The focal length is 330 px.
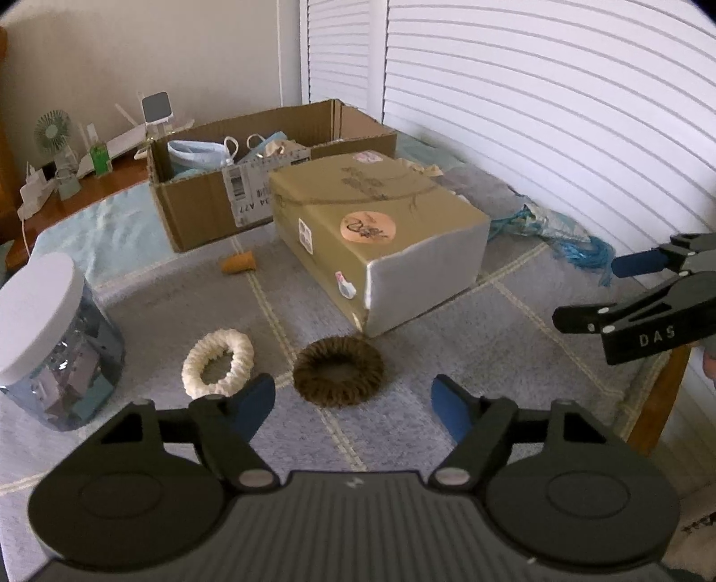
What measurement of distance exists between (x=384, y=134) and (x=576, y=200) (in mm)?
216

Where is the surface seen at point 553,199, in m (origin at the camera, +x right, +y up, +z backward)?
(0.225, 0.114, -0.318)

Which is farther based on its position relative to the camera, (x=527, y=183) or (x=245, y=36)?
(x=245, y=36)

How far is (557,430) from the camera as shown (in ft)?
0.231

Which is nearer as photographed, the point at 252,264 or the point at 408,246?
the point at 408,246

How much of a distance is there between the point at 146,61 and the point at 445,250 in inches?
36.74

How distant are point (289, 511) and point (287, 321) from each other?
162 mm

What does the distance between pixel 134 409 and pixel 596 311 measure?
0.220 meters

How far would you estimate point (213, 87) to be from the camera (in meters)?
0.731

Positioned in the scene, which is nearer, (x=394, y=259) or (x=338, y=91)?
(x=394, y=259)

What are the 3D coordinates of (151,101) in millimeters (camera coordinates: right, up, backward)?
(-442, 434, -529)

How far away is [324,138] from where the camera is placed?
38.2 centimetres

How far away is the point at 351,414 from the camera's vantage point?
16.3cm

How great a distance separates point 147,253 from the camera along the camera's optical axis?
0.258m

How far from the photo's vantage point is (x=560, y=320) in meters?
0.187

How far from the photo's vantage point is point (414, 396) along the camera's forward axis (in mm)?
170

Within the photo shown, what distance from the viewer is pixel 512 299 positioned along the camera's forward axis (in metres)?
0.220

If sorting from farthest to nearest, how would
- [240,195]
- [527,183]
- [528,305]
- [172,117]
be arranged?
[172,117] > [527,183] > [240,195] > [528,305]

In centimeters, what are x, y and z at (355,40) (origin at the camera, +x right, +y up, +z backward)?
(0.1, 53.8, -53.8)

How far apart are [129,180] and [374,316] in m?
0.620

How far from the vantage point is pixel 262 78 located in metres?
0.784

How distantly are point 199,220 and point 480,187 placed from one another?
274 millimetres

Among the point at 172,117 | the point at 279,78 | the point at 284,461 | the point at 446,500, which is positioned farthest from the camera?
the point at 279,78
